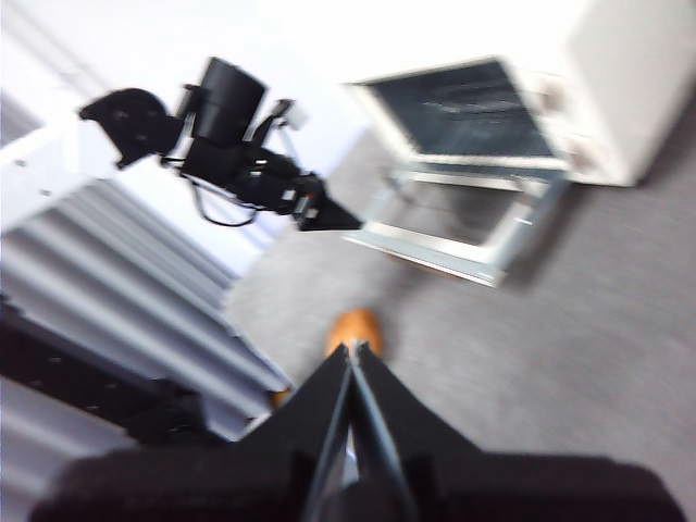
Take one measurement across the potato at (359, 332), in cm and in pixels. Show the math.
Physical size ≈ 6.8 cm
Opposite edges: (327, 332), (382, 332)
Apparent size = 382 − 327 = 55 px
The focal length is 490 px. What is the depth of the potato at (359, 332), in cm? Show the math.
Distance from the camera = focal length × physical size / apparent size = 490 × 6.8 / 55 = 60.6 cm
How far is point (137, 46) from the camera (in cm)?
131.3
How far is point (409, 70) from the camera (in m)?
0.55
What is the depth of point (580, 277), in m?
0.50
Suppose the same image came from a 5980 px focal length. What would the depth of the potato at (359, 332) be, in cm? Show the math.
Distance from the camera = focal length × physical size / apparent size = 5980 × 6.8 / 55 = 739.3 cm
